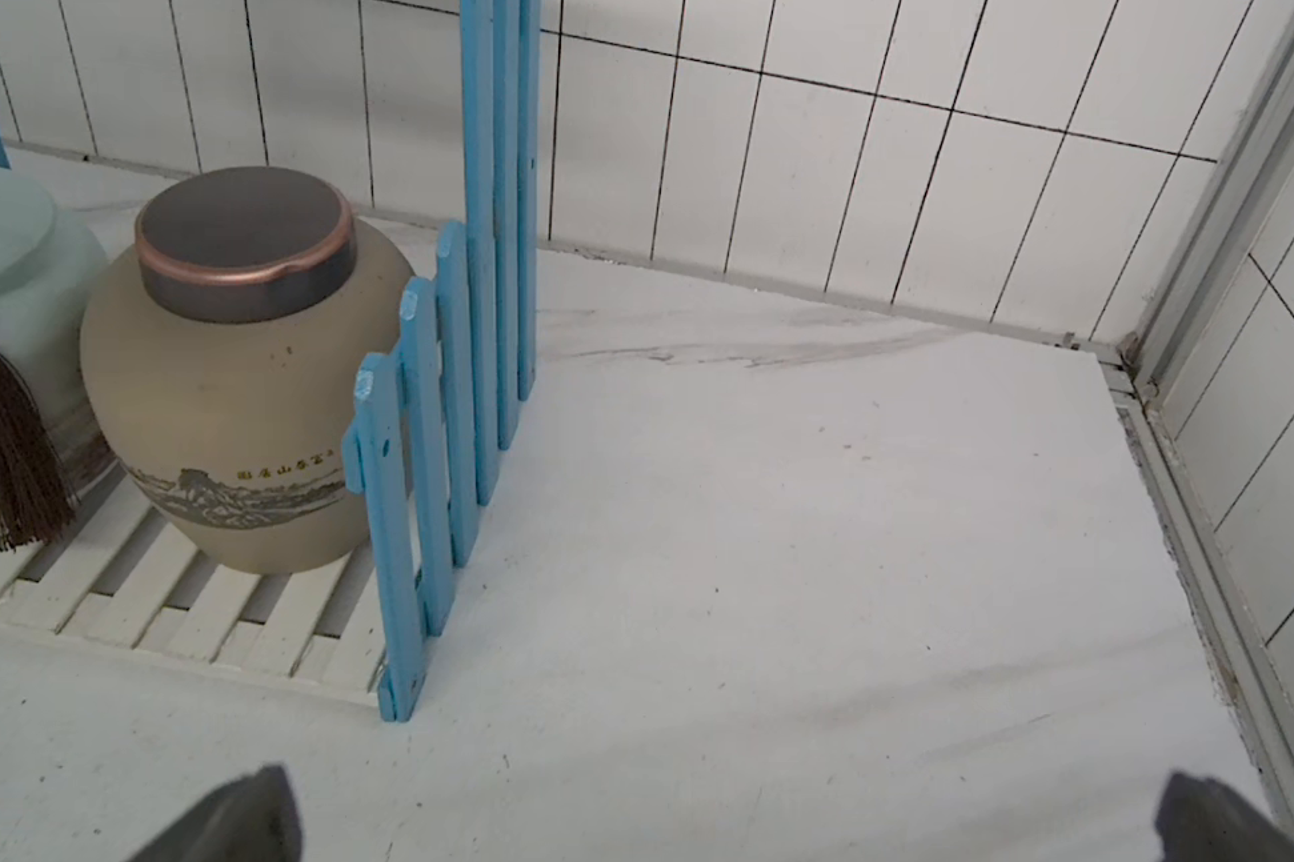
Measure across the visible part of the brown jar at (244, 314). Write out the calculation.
Real span ~ 14.3 cm
Edges: (204, 552), (270, 168)
Span in pixels = sqrt((270 - 204)**2 + (552 - 168)**2) = 390 px
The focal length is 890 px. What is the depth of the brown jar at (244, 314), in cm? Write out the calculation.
Distance = focal length * real span / span in pixels = 890 * 14.3 / 390 = 32.6 cm
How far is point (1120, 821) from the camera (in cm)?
37.4
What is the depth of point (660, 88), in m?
0.607
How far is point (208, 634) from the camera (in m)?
0.370
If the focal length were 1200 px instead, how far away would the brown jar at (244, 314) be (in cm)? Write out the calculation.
Distance = focal length * real span / span in pixels = 1200 * 14.3 / 390 = 44.0 cm
